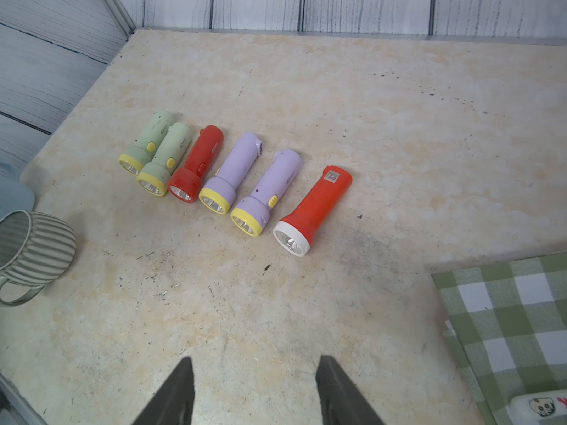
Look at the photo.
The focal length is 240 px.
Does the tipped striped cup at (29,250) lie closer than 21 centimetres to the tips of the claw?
no
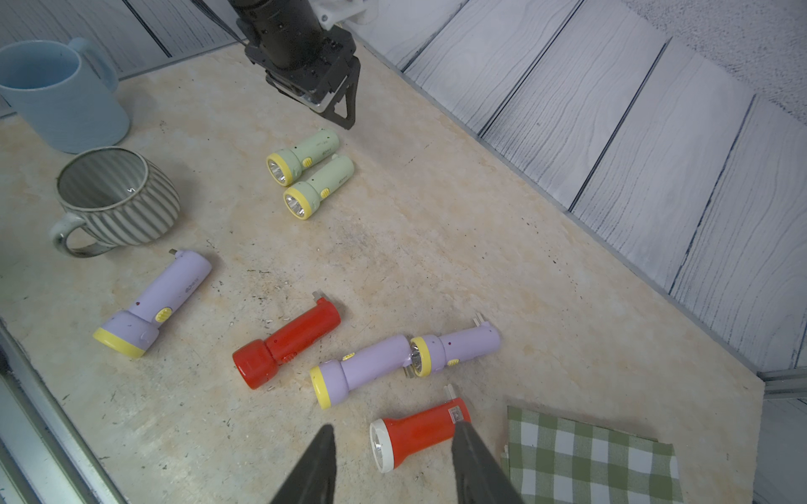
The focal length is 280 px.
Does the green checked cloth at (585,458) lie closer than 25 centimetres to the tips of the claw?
no
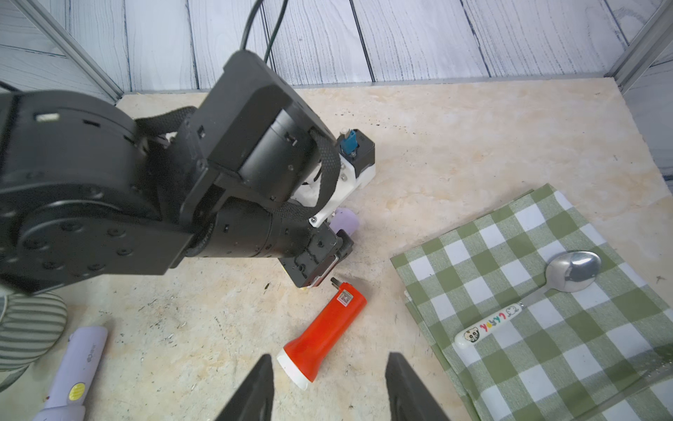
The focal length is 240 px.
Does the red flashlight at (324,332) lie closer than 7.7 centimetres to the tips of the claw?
no
